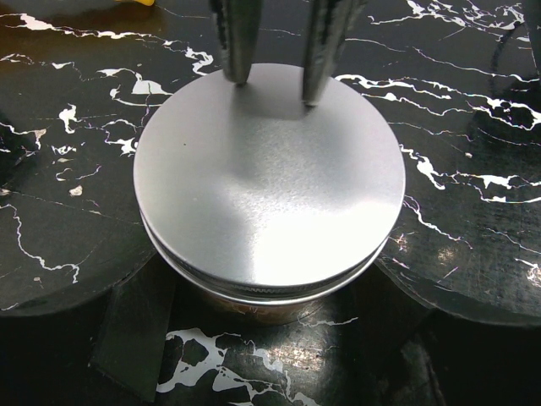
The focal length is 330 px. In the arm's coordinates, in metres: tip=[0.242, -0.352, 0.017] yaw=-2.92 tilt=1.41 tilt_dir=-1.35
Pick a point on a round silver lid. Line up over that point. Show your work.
Round silver lid: at (265, 192)
Where the gripper would land: (267, 248)
Error right in the picture ~ -0.001 m
Error up in the picture ~ -0.010 m, ignoring height (the point only appears above the landing spot because of the viewpoint)
Picture right, in the arm's axes = (cos(yaw), sin(yaw)) = (cos(-2.92), sin(-2.92)) = (-0.976, -0.220)
Picture up, in the arm's axes = (-sin(yaw), cos(yaw)) = (0.220, -0.976)
Move = error right * picture right + error up * picture up = -0.001 * (-0.976, -0.220) + (-0.010) * (0.220, -0.976) = (-0.001, 0.010) m
Goal = tip + move = (0.242, -0.352) + (-0.001, 0.010) = (0.241, -0.342) m
Distance to move = sqrt((-0.001)**2 + 0.010**2) = 0.010 m
Lined up before moving (within 0.02 m)? 0.010 < 0.02, so yes
